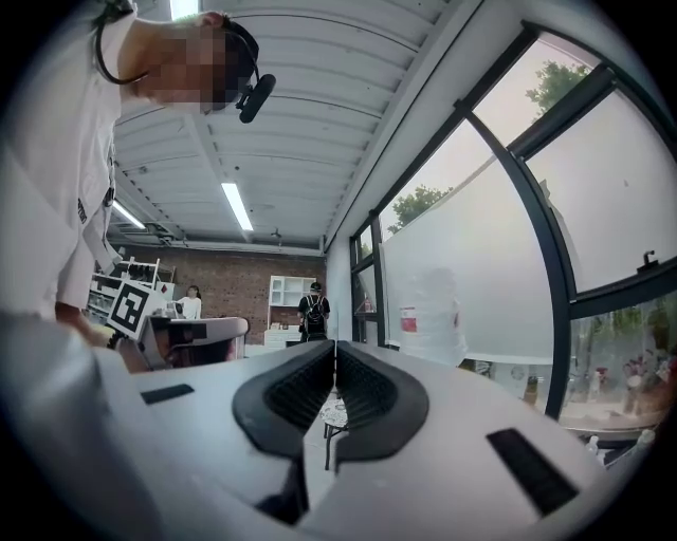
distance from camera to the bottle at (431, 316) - 1.7 ft
